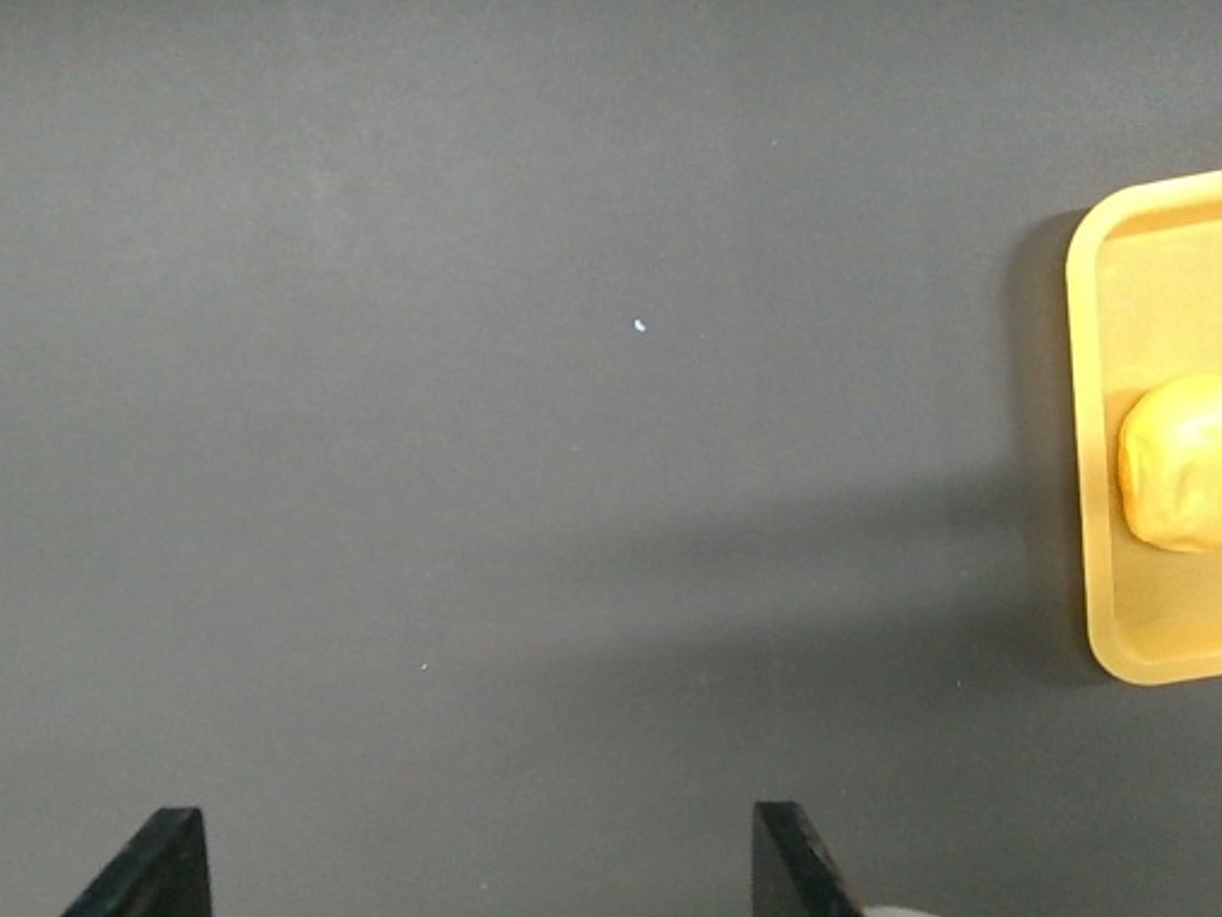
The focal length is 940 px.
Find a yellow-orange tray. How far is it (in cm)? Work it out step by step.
Pixel: (1184, 263)
Edges: (1184, 179), (1184, 677)
Size in pixels = 677 − 179 = 498 px
Real size ≈ 26.2 cm
Depth = focal length × real size ÷ size in pixels = 940 × 26.2 ÷ 498 = 49.5 cm
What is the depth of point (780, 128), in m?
0.47
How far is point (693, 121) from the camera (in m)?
0.47
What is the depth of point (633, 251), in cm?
48.8
